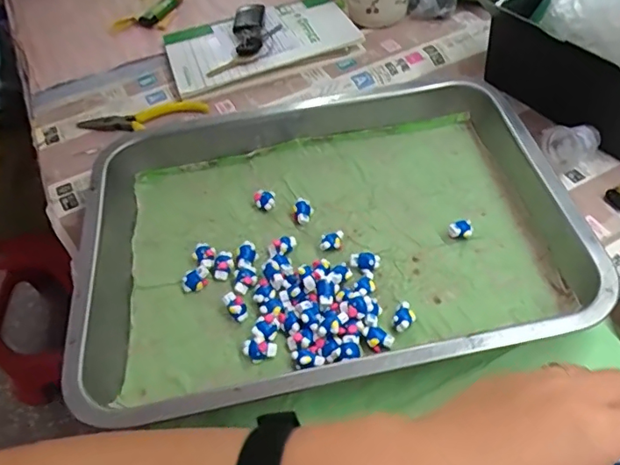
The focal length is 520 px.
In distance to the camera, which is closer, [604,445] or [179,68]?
[604,445]

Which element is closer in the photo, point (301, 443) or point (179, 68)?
point (301, 443)

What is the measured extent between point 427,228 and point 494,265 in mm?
59

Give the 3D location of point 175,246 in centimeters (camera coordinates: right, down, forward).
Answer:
(-10.9, 1.2, 43.7)

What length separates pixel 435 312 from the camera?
1.196 ft

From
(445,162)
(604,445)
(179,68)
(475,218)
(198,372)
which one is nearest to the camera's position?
(604,445)

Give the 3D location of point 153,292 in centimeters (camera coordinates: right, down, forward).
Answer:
(-11.8, 4.6, 40.6)

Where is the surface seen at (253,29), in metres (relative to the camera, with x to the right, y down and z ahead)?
(-0.059, -0.214, 0.557)

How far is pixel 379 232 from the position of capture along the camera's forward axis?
420 millimetres

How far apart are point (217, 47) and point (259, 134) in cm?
15.0

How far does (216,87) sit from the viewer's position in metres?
0.542

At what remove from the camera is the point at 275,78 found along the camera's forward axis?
54.8cm

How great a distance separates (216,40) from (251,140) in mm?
168

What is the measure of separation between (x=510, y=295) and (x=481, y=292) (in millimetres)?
21

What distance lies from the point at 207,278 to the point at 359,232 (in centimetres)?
12.5

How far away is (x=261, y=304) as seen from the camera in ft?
1.246

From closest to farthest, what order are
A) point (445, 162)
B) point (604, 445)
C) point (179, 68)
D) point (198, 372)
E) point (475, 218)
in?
point (604, 445)
point (198, 372)
point (475, 218)
point (445, 162)
point (179, 68)

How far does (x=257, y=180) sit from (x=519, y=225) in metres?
0.227

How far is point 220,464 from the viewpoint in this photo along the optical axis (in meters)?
0.264

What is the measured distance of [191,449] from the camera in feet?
0.874

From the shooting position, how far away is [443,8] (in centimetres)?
55.7

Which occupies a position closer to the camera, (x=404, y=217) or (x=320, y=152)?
(x=404, y=217)

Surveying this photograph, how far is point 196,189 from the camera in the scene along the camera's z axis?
46.8cm
